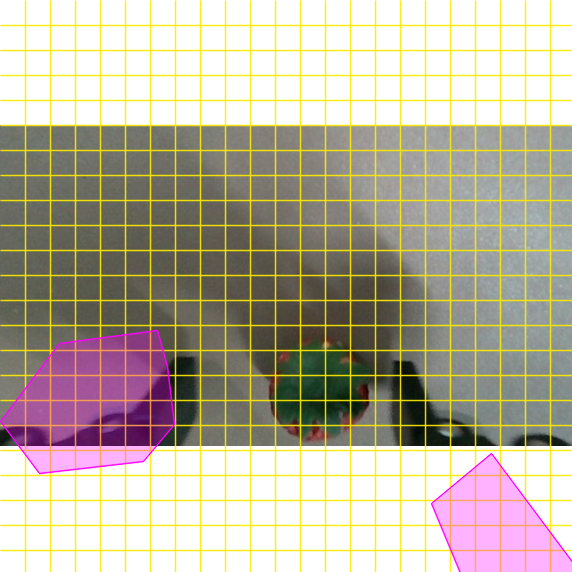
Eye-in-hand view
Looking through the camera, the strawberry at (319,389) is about 14.9 cm away.
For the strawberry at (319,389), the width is 3.2 cm.
